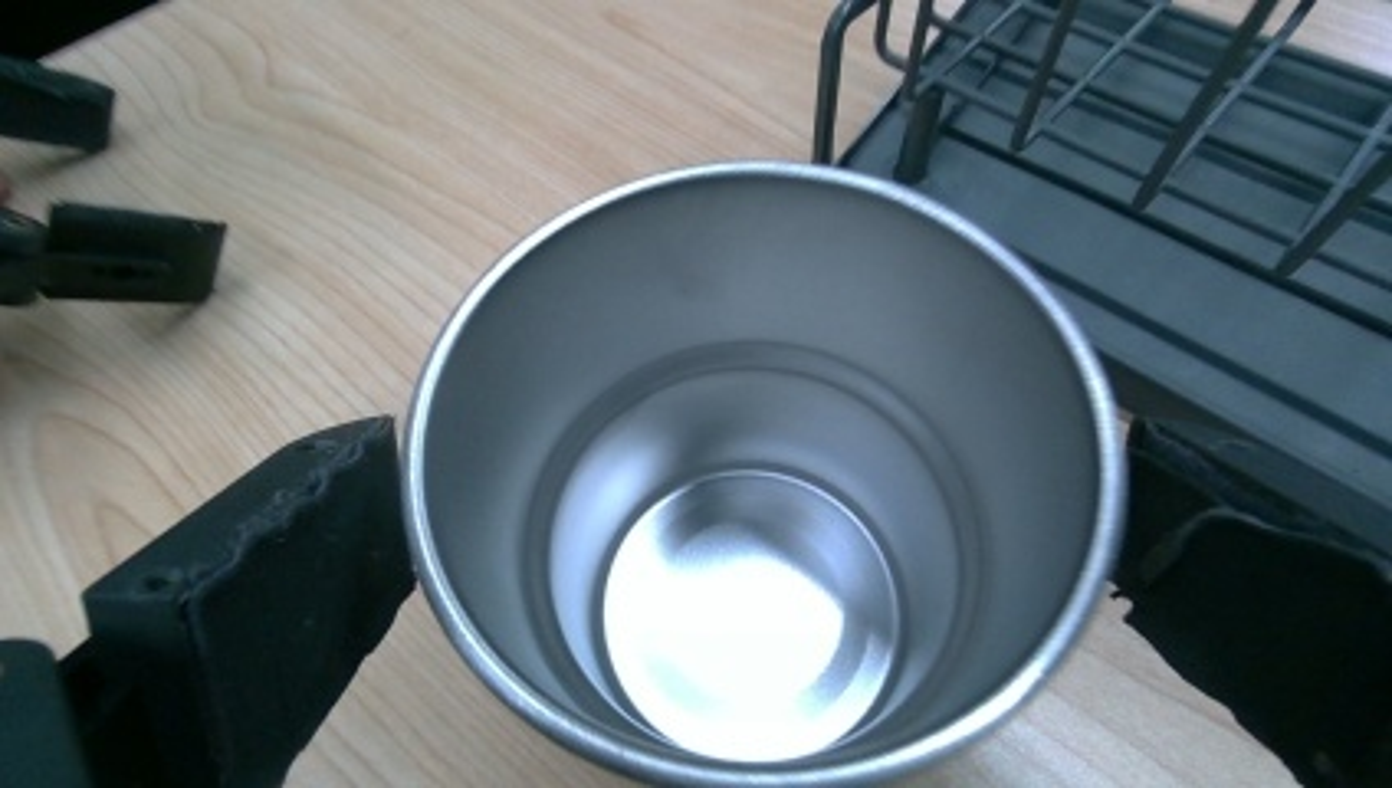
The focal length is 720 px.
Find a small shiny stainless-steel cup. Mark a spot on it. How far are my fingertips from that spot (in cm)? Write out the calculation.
Where the fingertips would meet: pixel (751, 435), depth ≈ 11.2 cm
Small shiny stainless-steel cup: pixel (766, 484), depth ≈ 14.2 cm
Ahead = object depth − fingertip depth = 14.2 − 11.2 = 3.0 cm
Right of the fingertips ≈ 0.5 cm
Down from the fingertips ≈ 1.1 cm
Distance = √(ahead² + right² + down²) = √(3.0² + 0.5² + 1.1²) = 3.2 cm
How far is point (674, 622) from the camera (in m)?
0.135
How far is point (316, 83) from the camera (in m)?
0.262
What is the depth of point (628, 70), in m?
0.252
